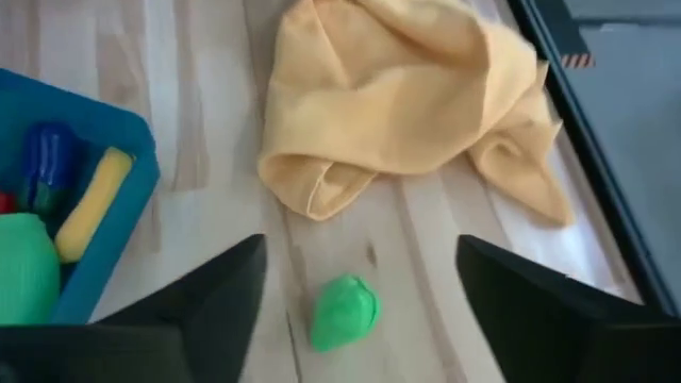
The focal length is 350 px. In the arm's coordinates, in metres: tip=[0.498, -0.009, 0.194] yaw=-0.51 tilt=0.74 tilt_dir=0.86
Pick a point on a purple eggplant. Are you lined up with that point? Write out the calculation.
Purple eggplant: pixel (47, 160)
Going straight down, the gripper lands at: (308, 294)
Gap right in the picture: about -0.197 m
Gap up in the picture: about 0.086 m
Picture right, in the arm's axes = (cos(yaw), sin(yaw)) = (cos(-0.51), sin(-0.51)) = (0.873, -0.488)
Picture up, in the arm's axes = (-sin(yaw), cos(yaw)) = (0.488, 0.873)
Move = gap right * picture right + gap up * picture up = -0.197 * (0.873, -0.488) + 0.086 * (0.488, 0.873) = (-0.130, 0.171) m
Target = tip + move = (0.498, -0.009) + (-0.130, 0.171) = (0.368, 0.162) m
Length of the move = sqrt((-0.130)^2 + 0.171^2) = 0.215 m
Lined up (within 0.02 m)? 0.215 >= 0.02, so no
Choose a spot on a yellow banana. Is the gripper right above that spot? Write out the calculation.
Yellow banana: pixel (95, 202)
Going straight down, the gripper lands at: (308, 294)
Gap right in the picture: about -0.162 m
Gap up in the picture: about 0.058 m
Picture right, in the arm's axes = (cos(yaw), sin(yaw)) = (cos(-0.51), sin(-0.51)) = (0.873, -0.488)
Picture up, in the arm's axes = (-sin(yaw), cos(yaw)) = (0.488, 0.873)
Move = gap right * picture right + gap up * picture up = -0.162 * (0.873, -0.488) + 0.058 * (0.488, 0.873) = (-0.113, 0.130) m
Target = tip + move = (0.498, -0.009) + (-0.113, 0.130) = (0.385, 0.121) m
Length of the move = sqrt((-0.113)^2 + 0.130^2) = 0.172 m
Lined up (within 0.02 m)? 0.172 >= 0.02, so no
